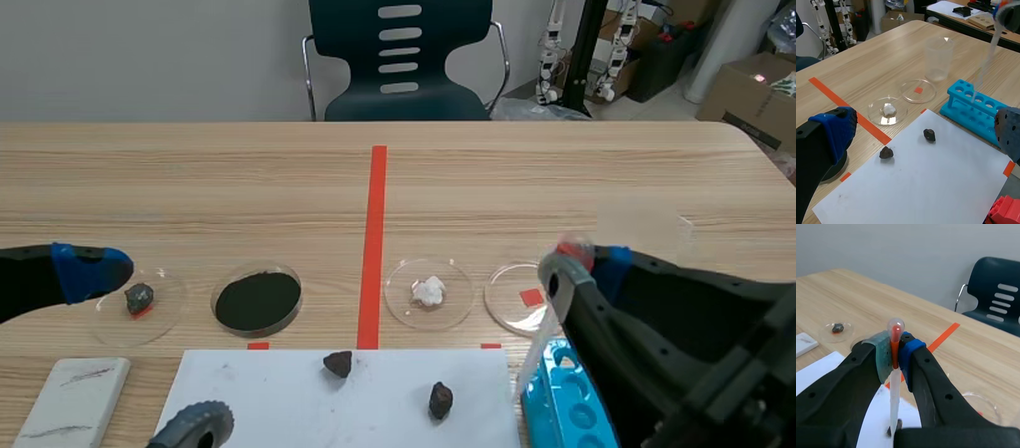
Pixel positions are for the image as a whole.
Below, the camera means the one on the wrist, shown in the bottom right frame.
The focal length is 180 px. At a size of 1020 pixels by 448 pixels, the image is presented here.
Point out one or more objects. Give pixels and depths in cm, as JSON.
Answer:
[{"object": "dropper", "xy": [894, 400], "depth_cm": 13.6}]

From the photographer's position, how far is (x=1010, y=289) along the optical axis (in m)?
1.02

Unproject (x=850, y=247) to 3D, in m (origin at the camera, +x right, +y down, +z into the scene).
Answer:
(-0.343, -0.534, 1.094)

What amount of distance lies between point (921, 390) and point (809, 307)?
2.038 ft

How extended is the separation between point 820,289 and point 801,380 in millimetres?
444

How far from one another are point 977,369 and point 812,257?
3.942ft

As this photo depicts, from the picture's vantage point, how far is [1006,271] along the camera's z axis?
3.241 ft

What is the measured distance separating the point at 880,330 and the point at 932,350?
162 mm

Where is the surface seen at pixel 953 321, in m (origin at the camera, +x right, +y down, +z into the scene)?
(0.145, -0.046, 0.586)

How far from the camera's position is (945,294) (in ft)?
4.09

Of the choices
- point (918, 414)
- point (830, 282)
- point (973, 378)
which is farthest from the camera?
point (830, 282)

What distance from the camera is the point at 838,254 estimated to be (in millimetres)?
1126

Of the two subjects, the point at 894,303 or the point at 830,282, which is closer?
the point at 894,303

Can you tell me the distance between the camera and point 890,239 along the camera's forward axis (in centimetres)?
105.7

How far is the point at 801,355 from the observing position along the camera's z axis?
0.43m

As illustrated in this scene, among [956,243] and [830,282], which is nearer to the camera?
[830,282]

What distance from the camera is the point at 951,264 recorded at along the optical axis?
111.7cm

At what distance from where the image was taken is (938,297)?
1270 mm
